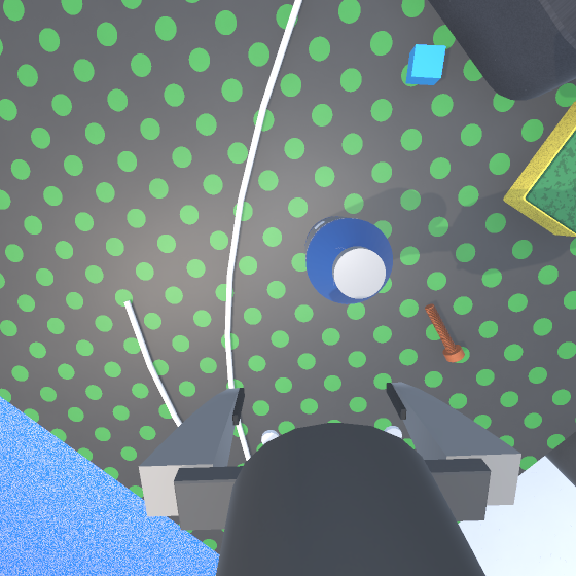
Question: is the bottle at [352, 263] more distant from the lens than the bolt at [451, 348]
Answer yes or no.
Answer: No.

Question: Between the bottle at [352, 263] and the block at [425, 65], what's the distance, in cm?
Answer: 21.4

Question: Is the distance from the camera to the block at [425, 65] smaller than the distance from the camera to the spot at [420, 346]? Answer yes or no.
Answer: Yes.

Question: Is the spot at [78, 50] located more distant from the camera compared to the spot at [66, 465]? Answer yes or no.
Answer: No.

